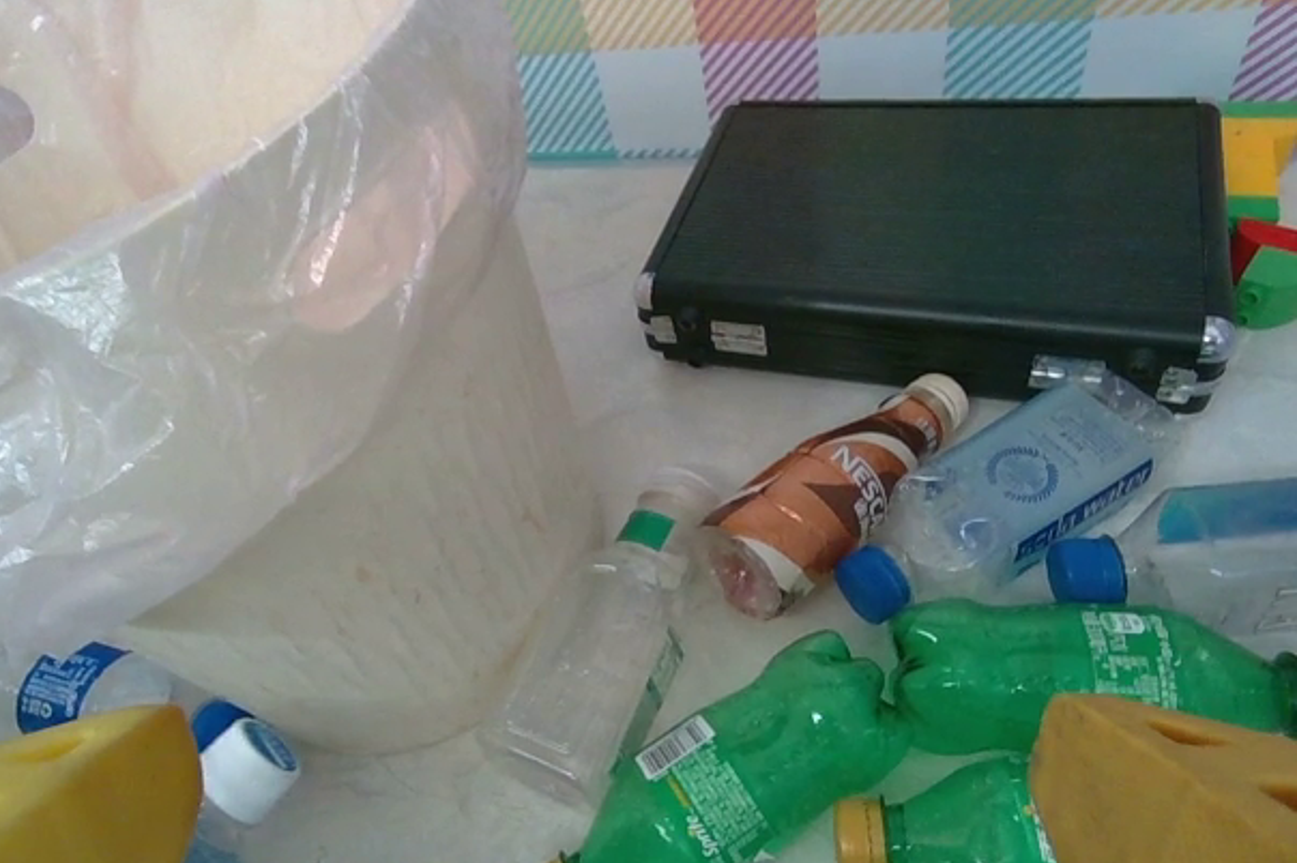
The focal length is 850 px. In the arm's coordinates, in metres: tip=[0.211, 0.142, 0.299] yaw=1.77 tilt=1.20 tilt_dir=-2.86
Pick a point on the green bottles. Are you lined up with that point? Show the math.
Green bottles: at (1040, 664)
Spot straight below the gripper: below the picture
Error right in the picture ≈ 0.114 m
Error up in the picture ≈ 0.106 m
Picture right, in the arm's axes = (cos(yaw), sin(yaw)) = (cos(1.77), sin(1.77)) = (-0.198, 0.980)
Picture up, in the arm's axes = (-sin(yaw), cos(yaw)) = (-0.980, -0.198)
Move = error right × picture right + error up × picture up = 0.114 × (-0.198, 0.980) + 0.106 × (-0.980, -0.198) = (-0.126, 0.091) m
Target = tip + move = (0.211, 0.142) + (-0.126, 0.091) = (0.085, 0.233) m
Distance to move = √((-0.126)² + 0.091²) = 0.155 m
Lined up (within 0.02 m)? 0.155 ≥ 0.02, so no
